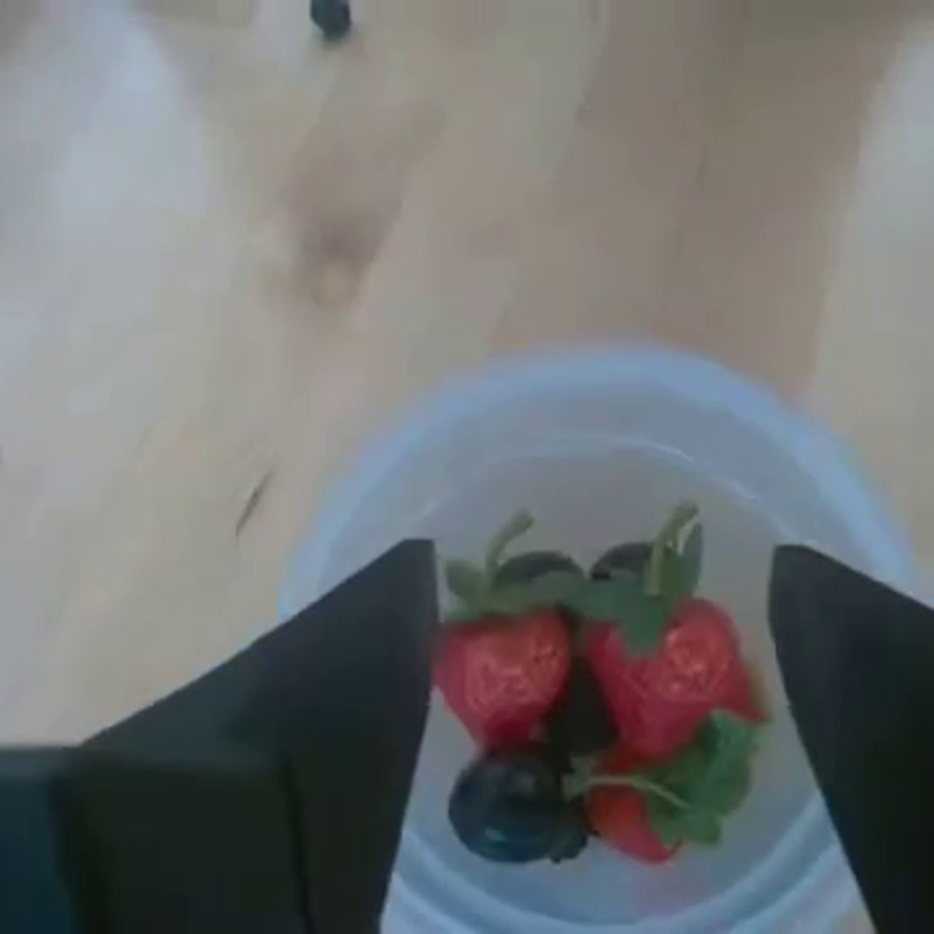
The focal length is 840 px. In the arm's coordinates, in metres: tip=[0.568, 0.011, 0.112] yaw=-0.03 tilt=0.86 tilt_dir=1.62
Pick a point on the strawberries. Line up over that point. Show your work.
Strawberries: at (668, 681)
Where the gripper would land: (607, 716)
Error right in the image ≈ 0.012 m
Error up in the image ≈ 0.004 m
Image right, in the arm's axes = (cos(yaw), sin(yaw)) = (cos(-0.03), sin(-0.03)) = (1.000, -0.030)
Image up, in the arm's axes = (-sin(yaw), cos(yaw)) = (0.030, 1.000)
Move = error right × image right + error up × image up = 0.012 × (1.000, -0.030) + 0.004 × (0.030, 1.000) = (0.012, 0.004) m
New position = tip + move = (0.568, 0.011) + (0.012, 0.004) = (0.580, 0.015) m
Distance to move = √(0.012² + 0.004²) = 0.013 m
Already lined up (within 0.02 m)? 0.013 < 0.02, so yes
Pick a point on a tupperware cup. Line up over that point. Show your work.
Tupperware cup: at (590, 444)
Where the gripper would land: (607, 716)
Error right in the image ≈ 0.000 m
Error up in the image ≈ 0.046 m
Image right, in the arm's axes = (cos(yaw), sin(yaw)) = (cos(-0.03), sin(-0.03)) = (1.000, -0.030)
Image up, in the arm's axes = (-sin(yaw), cos(yaw)) = (0.030, 1.000)
Move = error right × image right + error up × image up = 0.000 × (1.000, -0.030) + 0.046 × (0.030, 1.000) = (0.001, 0.046) m
New position = tip + move = (0.568, 0.011) + (0.001, 0.046) = (0.569, 0.057) m
Distance to move = √(0.001² + 0.046²) = 0.046 m
Already lined up (within 0.02 m)? 0.046 ≥ 0.02, so no
